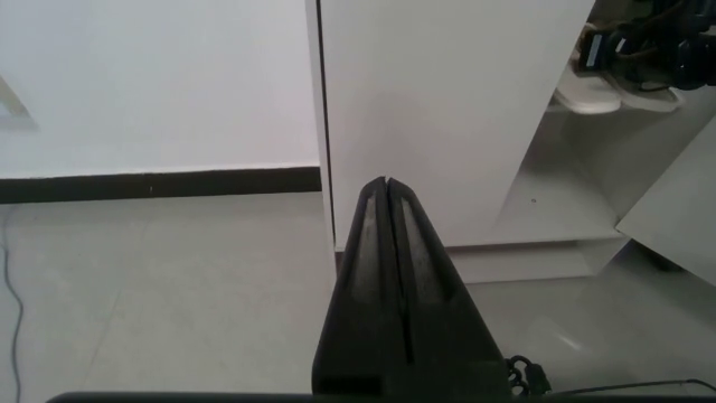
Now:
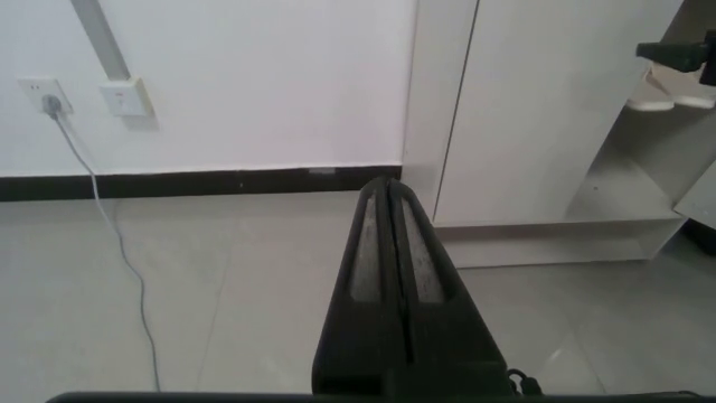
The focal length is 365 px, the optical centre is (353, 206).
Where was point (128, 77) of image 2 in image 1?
out of view
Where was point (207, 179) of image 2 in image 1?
[106, 184]
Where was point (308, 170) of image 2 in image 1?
[218, 174]
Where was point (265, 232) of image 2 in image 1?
[168, 244]
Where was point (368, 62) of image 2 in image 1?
[263, 53]
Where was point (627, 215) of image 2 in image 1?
[564, 233]
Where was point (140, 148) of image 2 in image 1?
[20, 151]
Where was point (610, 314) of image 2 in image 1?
[541, 342]
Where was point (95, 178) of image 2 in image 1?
out of view
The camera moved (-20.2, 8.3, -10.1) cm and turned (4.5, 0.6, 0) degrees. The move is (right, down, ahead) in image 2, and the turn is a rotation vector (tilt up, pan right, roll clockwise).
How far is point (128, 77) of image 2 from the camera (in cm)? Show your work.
In image 1: out of view, so can't triangulate
Depth ≈ 74.7 cm
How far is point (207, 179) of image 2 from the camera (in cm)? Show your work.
In image 1: (106, 184)
Lens distortion: small
With the camera's turn undone = (106, 184) rotated by (-4.5, -0.6, 0) degrees = (101, 213)
Shift in x = 101 - 207 = -106 px
Pixels from centre = 101 - 353 = -252 px
Depth = (focal length · move right - pixels from centre · move ahead) / shift = (365 · (-20.2) - (-252) · (-10.1)) / (-106) = (-7373 - 2545.2) / (-106) = -9918.2 / (-106) = 93.6 cm
